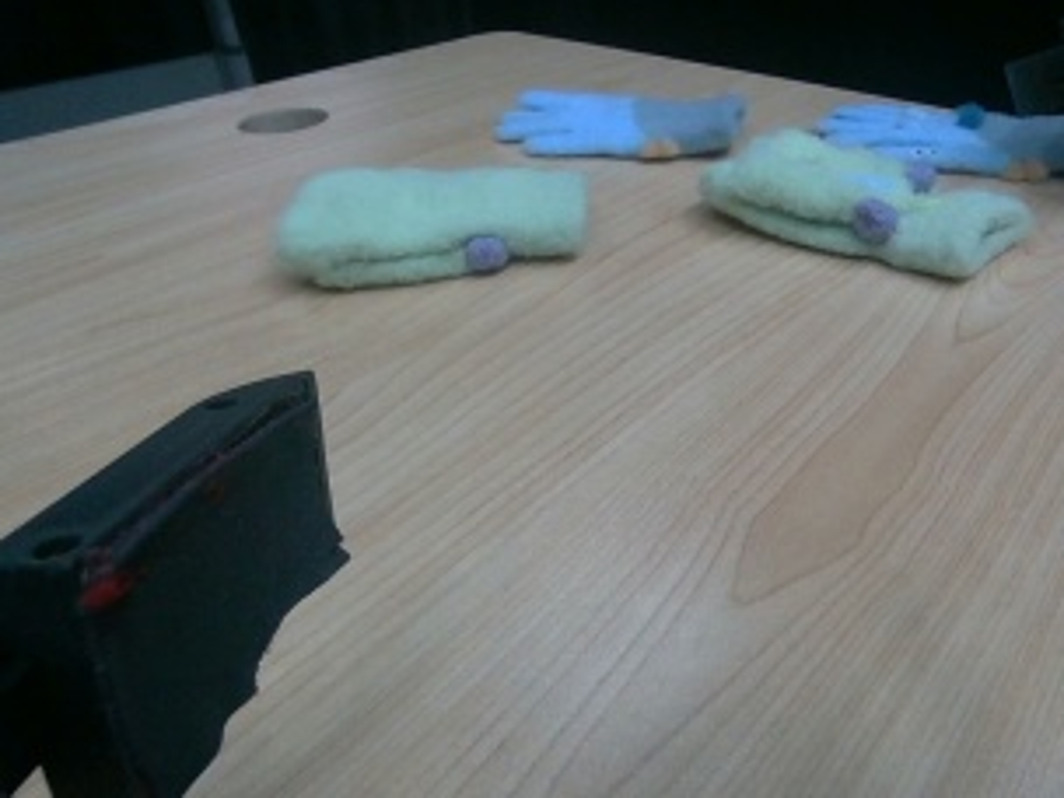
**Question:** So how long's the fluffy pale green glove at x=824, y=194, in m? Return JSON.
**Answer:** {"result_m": 0.112}

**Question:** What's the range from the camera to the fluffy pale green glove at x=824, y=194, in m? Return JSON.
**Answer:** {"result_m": 0.283}

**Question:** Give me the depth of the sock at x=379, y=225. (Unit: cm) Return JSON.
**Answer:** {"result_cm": 26.8}

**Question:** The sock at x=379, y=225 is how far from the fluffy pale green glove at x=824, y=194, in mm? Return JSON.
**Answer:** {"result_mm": 162}

